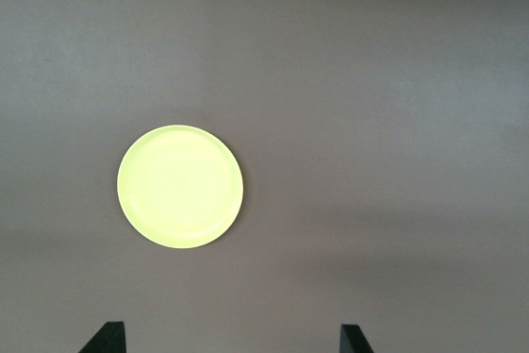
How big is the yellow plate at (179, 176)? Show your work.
Physical size ≈ 18.5 cm
Edge pixels: (117, 186), (242, 186)
Size in the image = 242 - 117 = 125 px
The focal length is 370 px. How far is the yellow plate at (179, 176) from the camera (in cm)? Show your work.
Distance from the camera = focal length × physical size / size in the image = 370 × 18.5 / 125 = 54.8 cm
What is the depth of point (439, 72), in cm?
54.0
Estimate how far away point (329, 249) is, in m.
0.58
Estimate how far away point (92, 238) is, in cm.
56.7
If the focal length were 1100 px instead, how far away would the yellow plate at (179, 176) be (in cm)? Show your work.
Distance from the camera = focal length × physical size / size in the image = 1100 × 18.5 / 125 = 162.8 cm
